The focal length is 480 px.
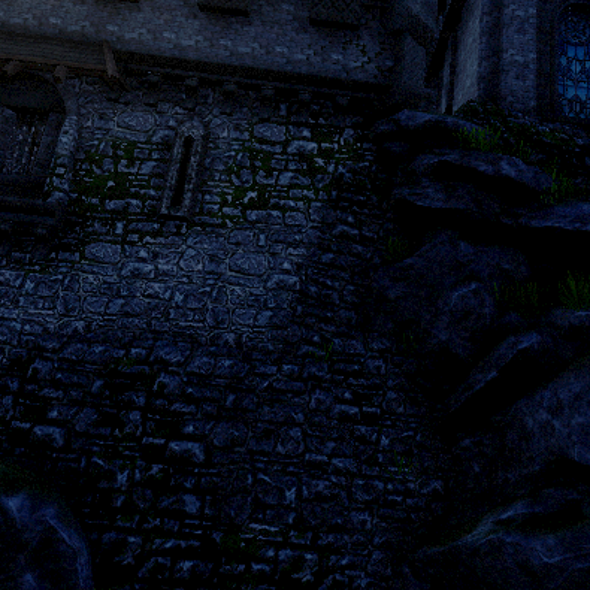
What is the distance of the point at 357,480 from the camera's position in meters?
10.4

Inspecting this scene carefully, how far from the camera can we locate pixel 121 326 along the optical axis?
1206 centimetres

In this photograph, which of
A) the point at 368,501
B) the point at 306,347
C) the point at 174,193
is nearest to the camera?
the point at 368,501

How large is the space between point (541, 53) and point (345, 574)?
13.8 metres

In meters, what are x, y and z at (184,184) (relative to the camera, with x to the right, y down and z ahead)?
(-2.73, -2.83, 12.31)

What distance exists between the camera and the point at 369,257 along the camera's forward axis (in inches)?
461

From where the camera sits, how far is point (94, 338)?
39.3ft

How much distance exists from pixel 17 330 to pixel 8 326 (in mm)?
242

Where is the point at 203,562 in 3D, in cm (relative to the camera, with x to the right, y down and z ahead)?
(-169, 519, 1044)

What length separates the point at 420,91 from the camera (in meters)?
12.2

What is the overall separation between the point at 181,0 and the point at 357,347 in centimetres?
1042

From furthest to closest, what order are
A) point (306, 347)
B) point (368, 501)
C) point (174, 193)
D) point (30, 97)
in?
point (30, 97), point (174, 193), point (306, 347), point (368, 501)

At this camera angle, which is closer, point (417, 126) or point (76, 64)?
point (417, 126)

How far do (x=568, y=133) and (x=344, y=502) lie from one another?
1048 cm

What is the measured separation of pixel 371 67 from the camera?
12087 mm

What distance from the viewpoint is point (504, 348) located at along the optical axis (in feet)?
30.7

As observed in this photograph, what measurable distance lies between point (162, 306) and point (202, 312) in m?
0.97

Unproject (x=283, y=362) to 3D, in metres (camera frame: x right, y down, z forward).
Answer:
(-0.21, 1.52, 11.52)

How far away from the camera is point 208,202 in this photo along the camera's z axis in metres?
12.3

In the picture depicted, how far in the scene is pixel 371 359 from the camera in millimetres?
10998

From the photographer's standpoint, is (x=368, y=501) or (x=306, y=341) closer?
(x=368, y=501)

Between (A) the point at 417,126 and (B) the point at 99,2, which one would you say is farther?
(B) the point at 99,2

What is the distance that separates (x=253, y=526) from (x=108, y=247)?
23.6 ft
